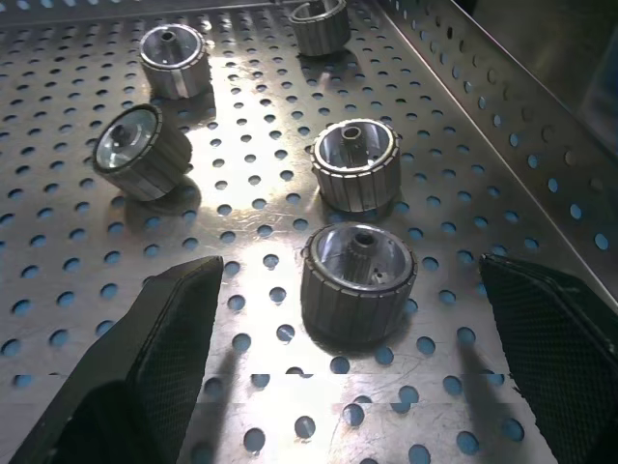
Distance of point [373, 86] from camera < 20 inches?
Yes.
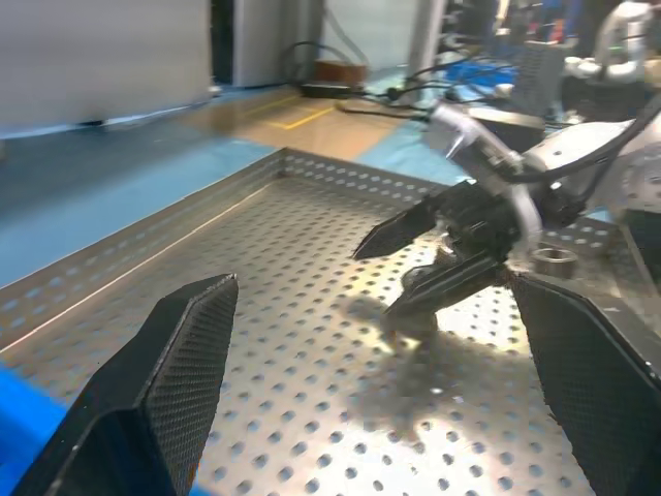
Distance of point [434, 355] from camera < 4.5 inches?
No.
